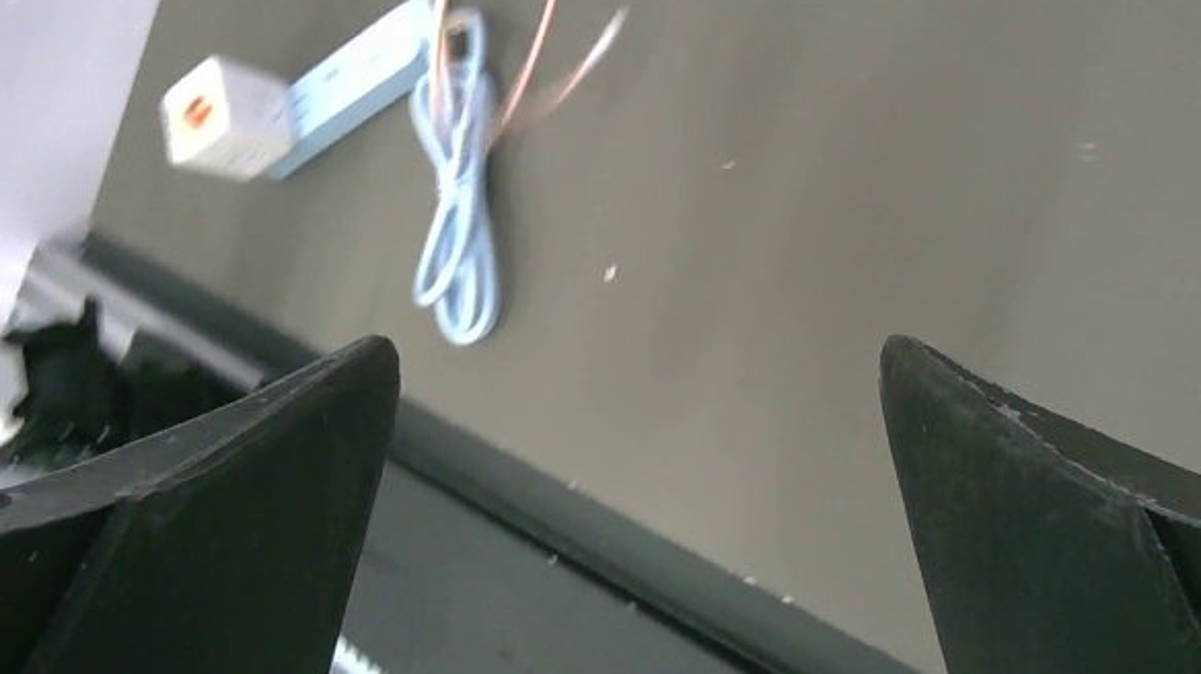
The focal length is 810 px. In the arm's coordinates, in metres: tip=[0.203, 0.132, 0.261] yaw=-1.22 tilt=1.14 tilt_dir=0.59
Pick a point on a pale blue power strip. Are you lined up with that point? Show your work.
Pale blue power strip: pixel (381, 64)
Where the gripper would land, going straight down: (899, 387)
Error right in the image: about -0.313 m
Error up in the image: about 0.210 m
Image right, in the arm's axes = (cos(yaw), sin(yaw)) = (cos(-1.22), sin(-1.22)) = (0.344, -0.939)
Image up, in the arm's axes = (-sin(yaw), cos(yaw)) = (0.939, 0.344)
Move = error right * image right + error up * image up = -0.313 * (0.344, -0.939) + 0.210 * (0.939, 0.344) = (0.090, 0.366) m
Target = tip + move = (0.203, 0.132) + (0.090, 0.366) = (0.293, 0.498) m
Length of the move = sqrt(0.090^2 + 0.366^2) = 0.377 m
Lined up (within 0.02 m)? 0.377 >= 0.02, so no
